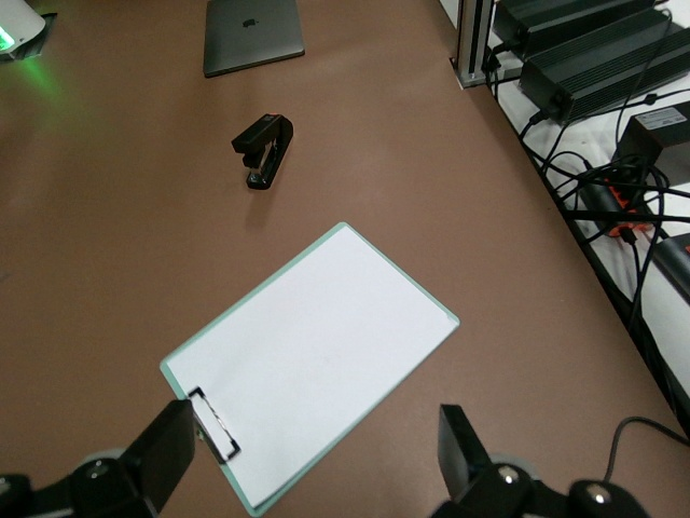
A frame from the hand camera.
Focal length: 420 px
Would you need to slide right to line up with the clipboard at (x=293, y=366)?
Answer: No.
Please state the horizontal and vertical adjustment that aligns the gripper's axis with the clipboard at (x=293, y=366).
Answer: 0.050 m to the left, 0.103 m down.
